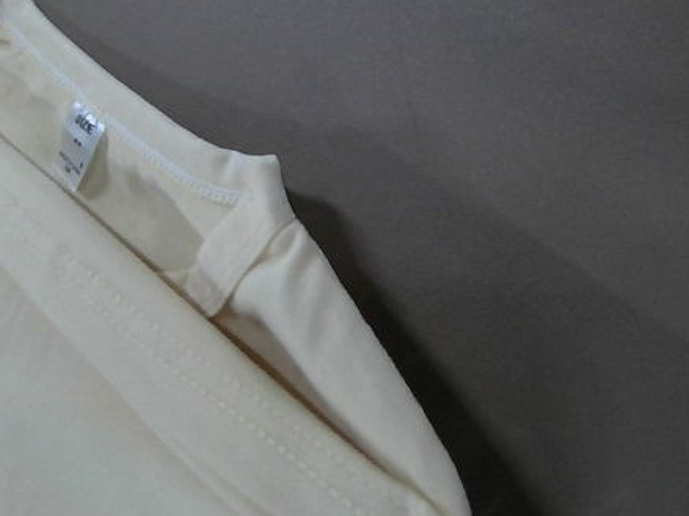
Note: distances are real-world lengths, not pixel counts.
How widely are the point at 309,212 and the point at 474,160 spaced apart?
0.177ft

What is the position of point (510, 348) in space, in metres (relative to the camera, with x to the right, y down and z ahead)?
(0.045, 0.025, 0.197)

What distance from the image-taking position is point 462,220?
0.202 m

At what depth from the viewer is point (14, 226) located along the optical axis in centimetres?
24.8

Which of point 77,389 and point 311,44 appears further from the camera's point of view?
point 77,389

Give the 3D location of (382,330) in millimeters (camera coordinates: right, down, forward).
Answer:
(11, 21, 214)

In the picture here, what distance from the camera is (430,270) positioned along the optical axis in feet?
0.676

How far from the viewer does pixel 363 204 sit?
0.215 m

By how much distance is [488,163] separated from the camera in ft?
0.650

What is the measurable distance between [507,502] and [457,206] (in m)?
0.082

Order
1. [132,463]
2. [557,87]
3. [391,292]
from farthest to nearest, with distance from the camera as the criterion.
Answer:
1. [132,463]
2. [391,292]
3. [557,87]

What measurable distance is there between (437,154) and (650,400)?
8.6 cm

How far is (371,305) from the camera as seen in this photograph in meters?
0.215

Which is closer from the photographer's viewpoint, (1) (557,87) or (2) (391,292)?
(1) (557,87)

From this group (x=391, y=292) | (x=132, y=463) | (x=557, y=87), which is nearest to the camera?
(x=557, y=87)

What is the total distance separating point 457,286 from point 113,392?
11.7 centimetres

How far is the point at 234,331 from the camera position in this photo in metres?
0.208

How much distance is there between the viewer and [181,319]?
0.210 m

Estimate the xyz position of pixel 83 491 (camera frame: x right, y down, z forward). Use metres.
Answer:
(-0.084, 0.075, 0.243)

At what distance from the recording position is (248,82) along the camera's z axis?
0.762 ft

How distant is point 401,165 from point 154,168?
0.079 metres

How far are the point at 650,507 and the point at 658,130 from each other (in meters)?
0.095
